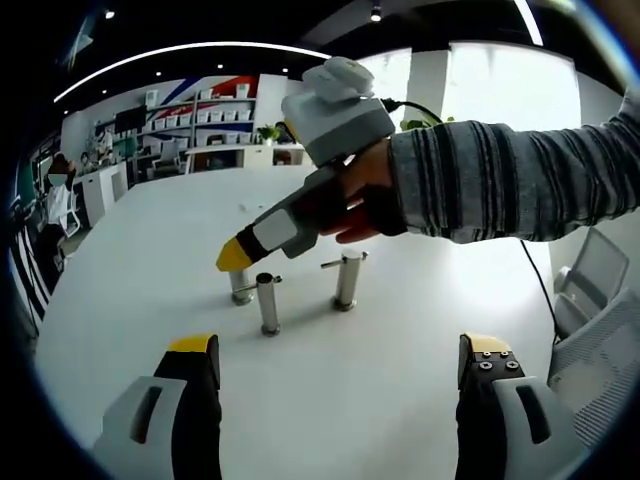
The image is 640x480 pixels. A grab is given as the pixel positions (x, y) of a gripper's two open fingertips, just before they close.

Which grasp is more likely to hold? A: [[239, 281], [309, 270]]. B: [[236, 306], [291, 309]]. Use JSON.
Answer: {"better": "B", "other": "misses"}

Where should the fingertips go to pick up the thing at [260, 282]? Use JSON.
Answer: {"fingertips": [[231, 309], [298, 301]]}

